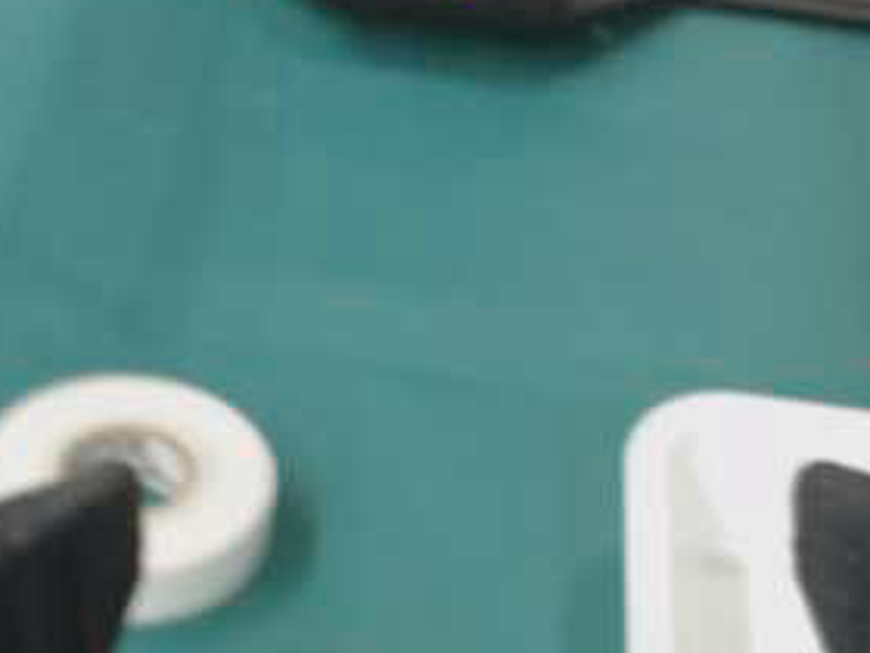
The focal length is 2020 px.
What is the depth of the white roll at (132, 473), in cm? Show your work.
Physical size ≈ 7.5 cm
Edge pixels: (34, 392), (253, 572)
Size in pixels = √((253 - 34)² + (572 - 392)²) = 283 px
Distance = focal length · physical size / size in pixels = 2020 · 7.5 / 283 = 53.5 cm
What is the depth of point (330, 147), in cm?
68.0
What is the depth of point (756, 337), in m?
0.64
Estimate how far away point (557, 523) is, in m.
0.56
